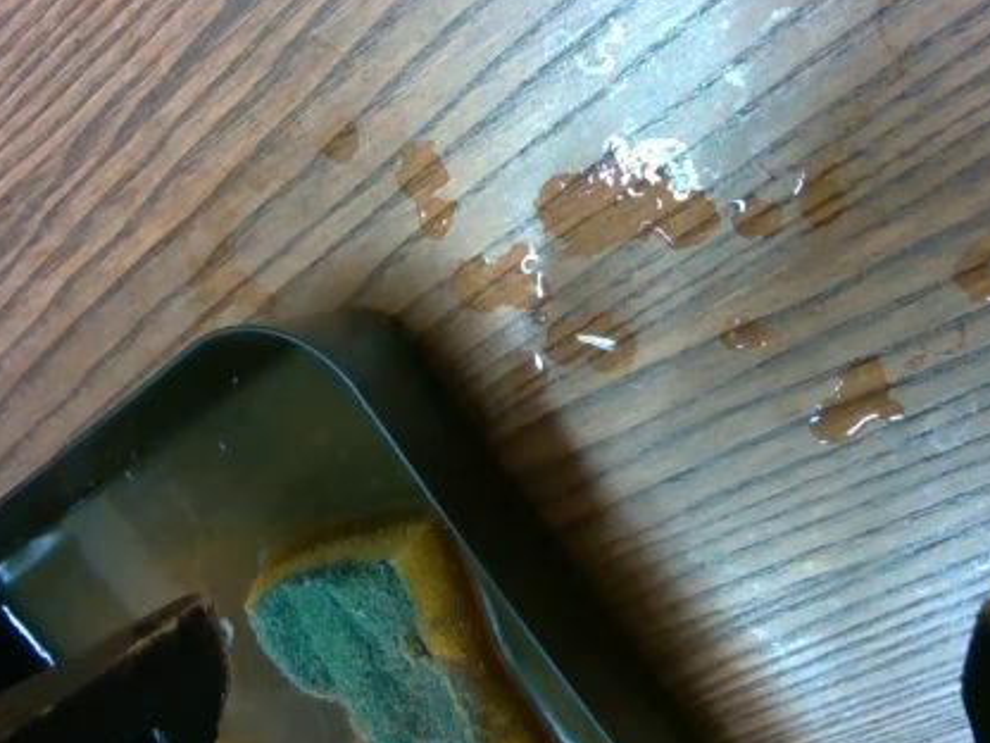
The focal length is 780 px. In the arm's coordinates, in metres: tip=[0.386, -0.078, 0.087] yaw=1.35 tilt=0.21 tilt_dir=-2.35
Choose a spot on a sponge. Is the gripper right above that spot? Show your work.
Sponge: at (365, 613)
Spot straight below the gripper: (663, 383)
Gap right in the picture ≈ -0.065 m
Gap up in the picture ≈ -0.049 m
Picture right, in the arm's axes = (cos(yaw), sin(yaw)) = (cos(1.35), sin(1.35)) = (0.219, 0.976)
Picture up, in the arm's axes = (-sin(yaw), cos(yaw)) = (-0.976, 0.219)
Move = gap right · picture right + gap up · picture up = -0.065 · (0.219, 0.976) + (-0.049) · (-0.976, 0.219) = (0.034, -0.074) m
New position = tip + move = (0.386, -0.078) + (0.034, -0.074) = (0.420, -0.152) m
Distance to move = √(0.034² + (-0.074)²) = 0.081 m
Lined up (within 0.02 m)? 0.081 ≥ 0.02, so no
